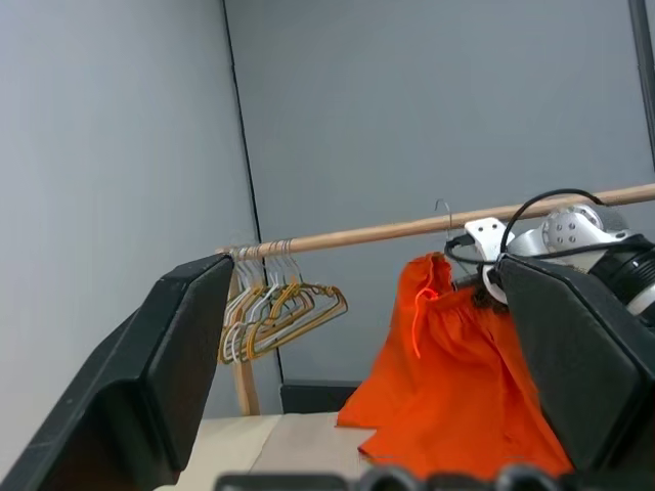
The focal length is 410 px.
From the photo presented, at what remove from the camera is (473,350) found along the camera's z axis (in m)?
0.49

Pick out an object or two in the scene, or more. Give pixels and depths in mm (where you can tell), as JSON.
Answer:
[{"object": "small wire hook", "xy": [444, 210]}, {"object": "round wooden rail", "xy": [408, 226], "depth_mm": 673}]

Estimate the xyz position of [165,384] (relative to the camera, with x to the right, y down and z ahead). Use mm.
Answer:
(-27, 22, 66)

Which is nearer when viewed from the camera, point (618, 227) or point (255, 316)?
point (618, 227)

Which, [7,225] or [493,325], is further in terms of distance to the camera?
[7,225]

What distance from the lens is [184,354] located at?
0.238 ft

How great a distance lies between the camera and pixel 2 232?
63.1cm

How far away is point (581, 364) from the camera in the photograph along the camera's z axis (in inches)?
2.86

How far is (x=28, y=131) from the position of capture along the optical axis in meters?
0.69

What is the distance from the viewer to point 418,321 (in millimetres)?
523

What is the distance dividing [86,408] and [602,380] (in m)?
0.08

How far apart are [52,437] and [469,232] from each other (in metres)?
0.46

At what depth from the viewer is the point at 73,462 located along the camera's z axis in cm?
5.6

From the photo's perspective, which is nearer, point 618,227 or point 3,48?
point 618,227

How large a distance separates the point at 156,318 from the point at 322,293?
733mm

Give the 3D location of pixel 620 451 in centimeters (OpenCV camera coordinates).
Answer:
(4.8, 3.3, 6.5)

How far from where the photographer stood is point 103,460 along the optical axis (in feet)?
0.20

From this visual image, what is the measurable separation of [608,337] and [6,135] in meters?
0.85
